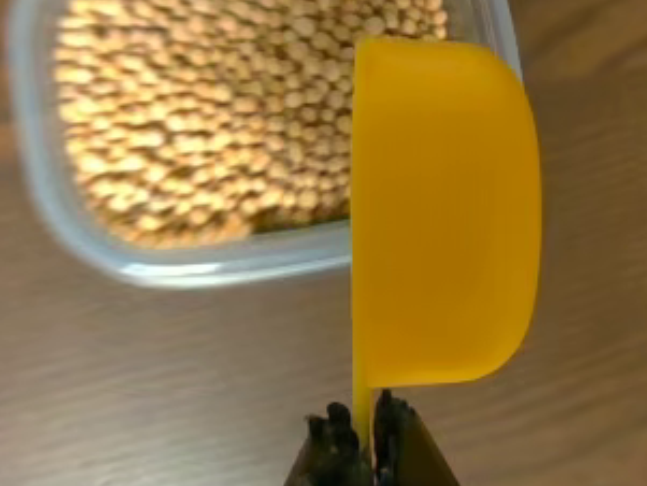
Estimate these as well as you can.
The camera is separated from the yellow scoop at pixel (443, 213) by 9.4 centimetres.
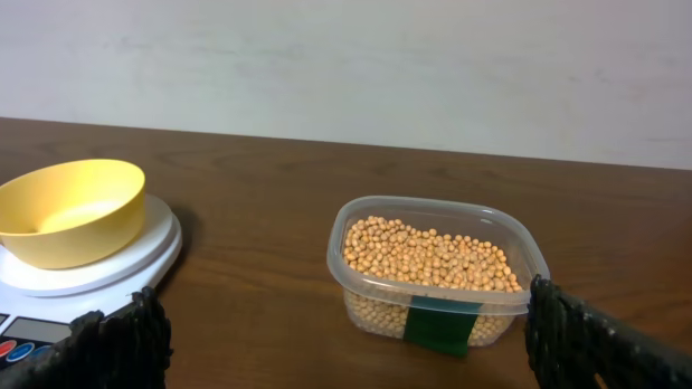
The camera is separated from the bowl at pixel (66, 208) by 33.4 centimetres.
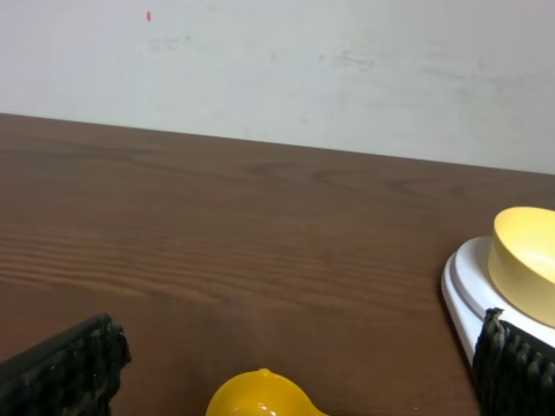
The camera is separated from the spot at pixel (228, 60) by 55.3 centimetres.
